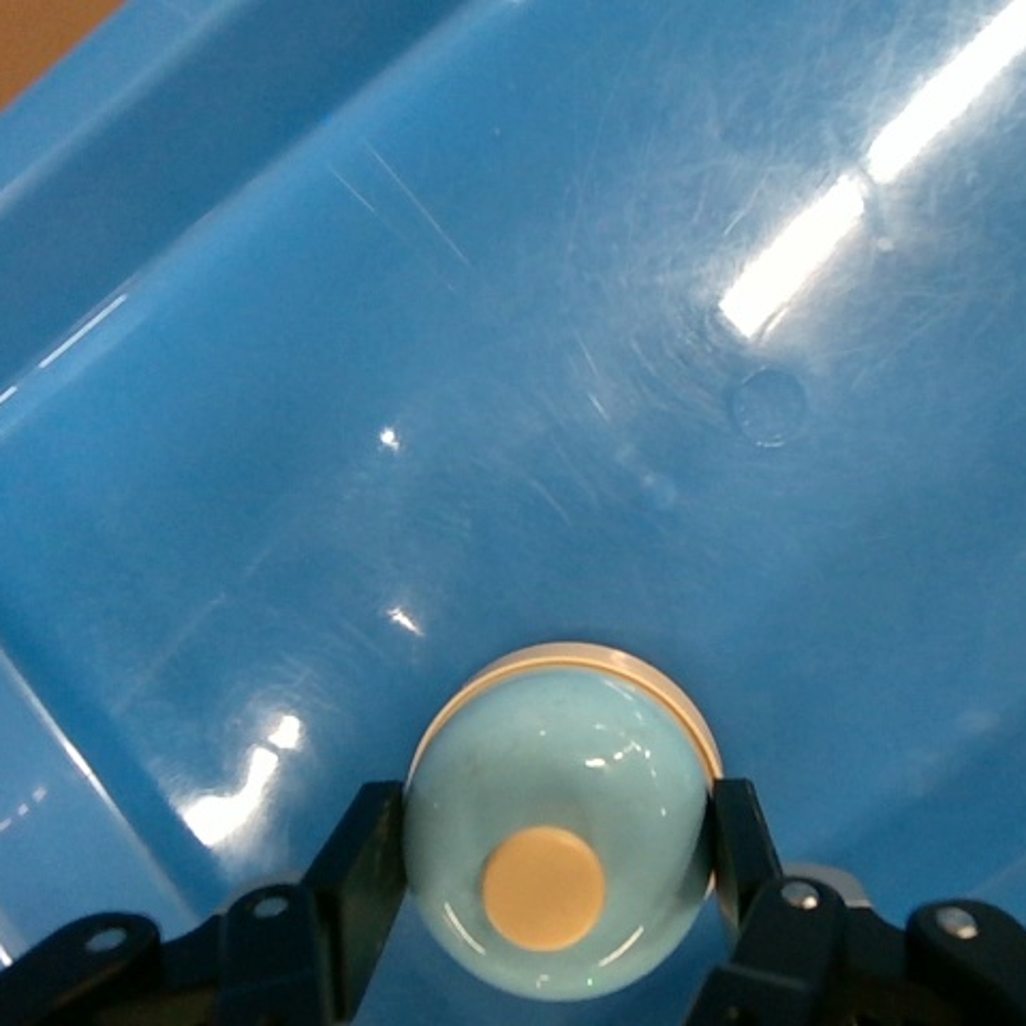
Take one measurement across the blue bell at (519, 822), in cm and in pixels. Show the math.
True size ≈ 5.2 cm
Endpoints: (405, 822), (704, 822)
Size in pixels = 704 - 405 = 299 px
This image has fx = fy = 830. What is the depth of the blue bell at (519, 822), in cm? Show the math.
Distance = focal length · true size / size in pixels = 830 · 5.2 / 299 = 14.4 cm
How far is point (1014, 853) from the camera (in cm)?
17.4
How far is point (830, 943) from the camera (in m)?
0.103
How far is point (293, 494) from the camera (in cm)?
18.3
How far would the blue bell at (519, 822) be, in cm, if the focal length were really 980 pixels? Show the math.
Distance = focal length · true size / size in pixels = 980 · 5.2 / 299 = 17.0 cm
